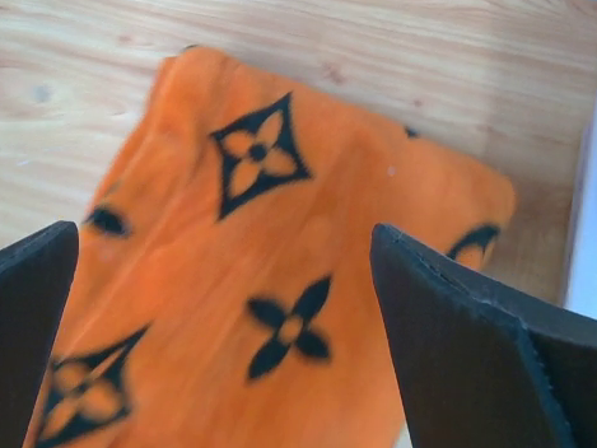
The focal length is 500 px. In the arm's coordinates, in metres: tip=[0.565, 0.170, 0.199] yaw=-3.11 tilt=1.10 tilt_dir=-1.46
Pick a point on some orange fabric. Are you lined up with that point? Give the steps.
Orange fabric: pixel (219, 353)
Spot straight below the gripper: (259, 256)
Error right in the picture ≈ -0.018 m
Error up in the picture ≈ -0.046 m
Picture right, in the arm's axes = (cos(yaw), sin(yaw)) = (cos(-3.11), sin(-3.11)) = (-1.000, -0.032)
Picture up, in the arm's axes = (-sin(yaw), cos(yaw)) = (0.032, -1.000)
Move = error right · picture right + error up · picture up = -0.018 · (-1.000, -0.032) + (-0.046) · (0.032, -1.000) = (0.017, 0.047) m
New position = tip + move = (0.565, 0.170) + (0.017, 0.047) = (0.582, 0.217) m
Distance to move = √(0.017² + 0.047²) = 0.050 m
Lined up (within 0.02 m)? 0.050 ≥ 0.02, so no
